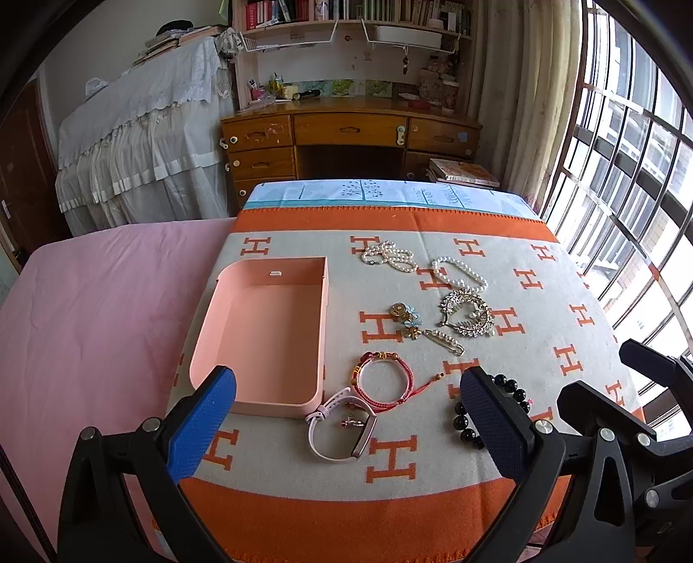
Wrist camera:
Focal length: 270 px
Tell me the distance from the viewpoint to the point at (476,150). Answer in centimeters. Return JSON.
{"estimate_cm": 99.2}
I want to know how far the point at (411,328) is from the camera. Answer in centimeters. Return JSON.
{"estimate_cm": 29.9}
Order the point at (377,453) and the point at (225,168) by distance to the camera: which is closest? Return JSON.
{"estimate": "point at (377,453)"}
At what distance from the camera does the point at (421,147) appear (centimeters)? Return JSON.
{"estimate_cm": 101.7}
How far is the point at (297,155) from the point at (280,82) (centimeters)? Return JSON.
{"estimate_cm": 59.5}
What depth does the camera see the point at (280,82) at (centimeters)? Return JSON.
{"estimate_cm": 115.1}
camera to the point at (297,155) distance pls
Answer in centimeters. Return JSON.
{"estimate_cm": 111.3}
